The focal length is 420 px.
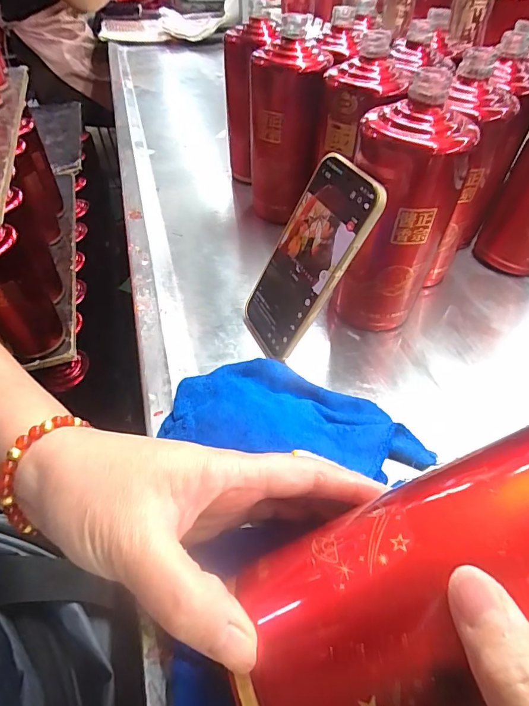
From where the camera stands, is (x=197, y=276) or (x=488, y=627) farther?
(x=197, y=276)

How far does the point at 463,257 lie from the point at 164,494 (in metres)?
0.44

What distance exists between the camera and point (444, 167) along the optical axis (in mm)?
292

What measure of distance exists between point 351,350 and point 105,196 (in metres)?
1.06

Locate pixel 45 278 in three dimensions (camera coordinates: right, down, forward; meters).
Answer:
(-0.293, -0.100, 0.564)

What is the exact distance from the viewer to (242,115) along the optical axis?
725 millimetres

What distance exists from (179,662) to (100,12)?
64.97 inches

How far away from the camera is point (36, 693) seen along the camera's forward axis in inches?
9.53

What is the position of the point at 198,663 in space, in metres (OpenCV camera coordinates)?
(-0.031, 0.144, 0.196)

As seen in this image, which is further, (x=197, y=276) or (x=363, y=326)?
(x=197, y=276)

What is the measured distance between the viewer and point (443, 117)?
0.916 feet

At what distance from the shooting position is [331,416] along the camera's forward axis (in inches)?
12.20

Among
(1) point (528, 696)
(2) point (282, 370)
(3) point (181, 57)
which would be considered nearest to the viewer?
(1) point (528, 696)

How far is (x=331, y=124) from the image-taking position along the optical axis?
1.265ft

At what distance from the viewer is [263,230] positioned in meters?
0.53

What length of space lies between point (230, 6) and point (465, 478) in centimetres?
140.7

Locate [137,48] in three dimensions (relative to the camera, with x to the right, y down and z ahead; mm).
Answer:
(-322, -771, 1068)

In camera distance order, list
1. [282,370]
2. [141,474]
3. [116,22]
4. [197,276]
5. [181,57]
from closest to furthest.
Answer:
[141,474] → [282,370] → [197,276] → [181,57] → [116,22]

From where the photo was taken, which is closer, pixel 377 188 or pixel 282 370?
pixel 377 188

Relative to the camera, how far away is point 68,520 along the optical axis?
0.17 metres

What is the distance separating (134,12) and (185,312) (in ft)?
4.37

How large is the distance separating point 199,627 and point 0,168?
0.59m

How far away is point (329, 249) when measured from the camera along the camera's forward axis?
0.32 meters
